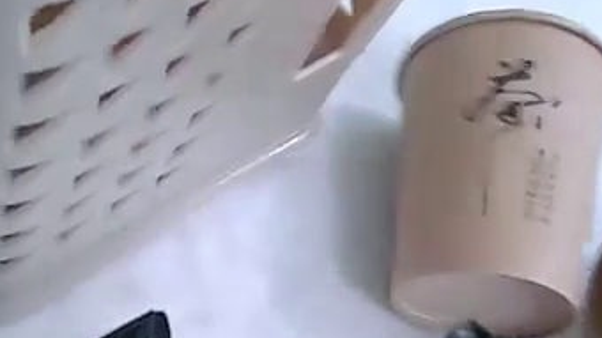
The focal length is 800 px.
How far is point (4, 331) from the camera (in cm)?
22.5
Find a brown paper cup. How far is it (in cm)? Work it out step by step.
Location: (509, 91)
Opposite edges: (400, 154), (596, 188)
Size in pixels = sqrt((596 - 400)^2 + (188 - 154)^2) = 199 px
Physical size ≈ 5.7 cm
Depth = focal length * physical size / size in pixels = 800 * 5.7 / 199 = 22.9 cm
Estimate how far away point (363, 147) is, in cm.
30.2
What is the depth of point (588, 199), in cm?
23.3
